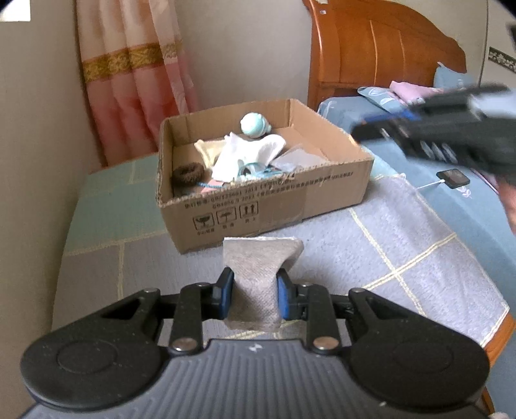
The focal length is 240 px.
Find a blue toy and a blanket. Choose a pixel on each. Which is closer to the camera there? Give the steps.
Blue toy: at (253, 123), depth ≈ 40.4 cm
Blanket: at (403, 258), depth ≈ 25.4 cm
Compare the depths: 25.4 < 40.4
Closer: blanket
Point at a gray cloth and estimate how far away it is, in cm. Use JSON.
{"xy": [258, 274], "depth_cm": 13.8}
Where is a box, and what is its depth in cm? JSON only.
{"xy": [258, 206], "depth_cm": 25.5}
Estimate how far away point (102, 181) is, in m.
0.378
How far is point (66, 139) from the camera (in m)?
0.369
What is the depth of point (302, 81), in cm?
111.5
